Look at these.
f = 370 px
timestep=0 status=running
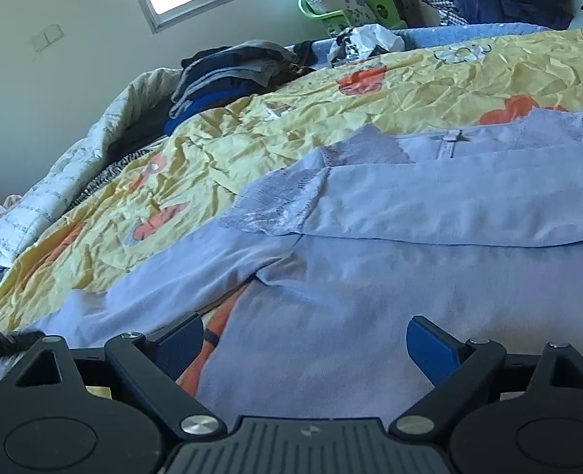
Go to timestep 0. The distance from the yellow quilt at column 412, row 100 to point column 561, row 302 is 33.6 centimeters.
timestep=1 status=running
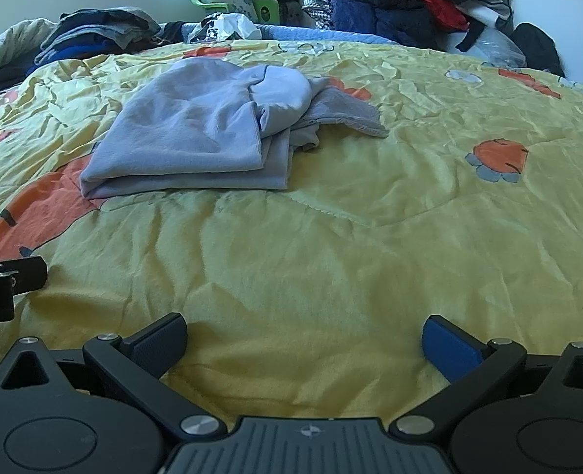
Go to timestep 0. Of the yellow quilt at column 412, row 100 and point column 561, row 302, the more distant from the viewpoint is the yellow quilt at column 412, row 100.
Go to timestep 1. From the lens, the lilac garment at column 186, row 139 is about 24.3 centimeters away.
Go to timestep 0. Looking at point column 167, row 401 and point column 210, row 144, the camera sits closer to point column 167, row 401.
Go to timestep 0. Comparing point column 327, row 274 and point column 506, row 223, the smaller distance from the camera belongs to point column 506, row 223.
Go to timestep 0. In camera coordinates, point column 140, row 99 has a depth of 106.8 centimeters.
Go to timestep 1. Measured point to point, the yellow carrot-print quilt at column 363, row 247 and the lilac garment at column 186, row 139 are 14.5 centimeters apart.
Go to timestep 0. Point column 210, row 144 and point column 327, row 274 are 37.8 centimeters apart.
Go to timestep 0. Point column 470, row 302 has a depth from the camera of 17.8 centimeters.
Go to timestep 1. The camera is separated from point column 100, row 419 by 5.4 centimeters.
